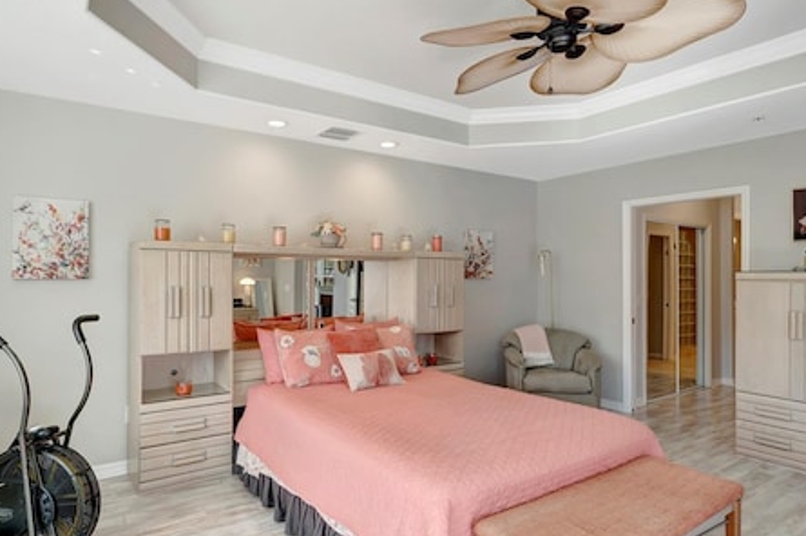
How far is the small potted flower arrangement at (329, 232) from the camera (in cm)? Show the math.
Endpoints: (311, 235), (346, 235)
Actual size ≈ 29.1 cm
Size in the image = 346 - 311 = 35 px
Focal length ≈ 510 px
Distance = focal length × actual size / size in the image = 510 × 29.1 / 35 = 424.0 cm
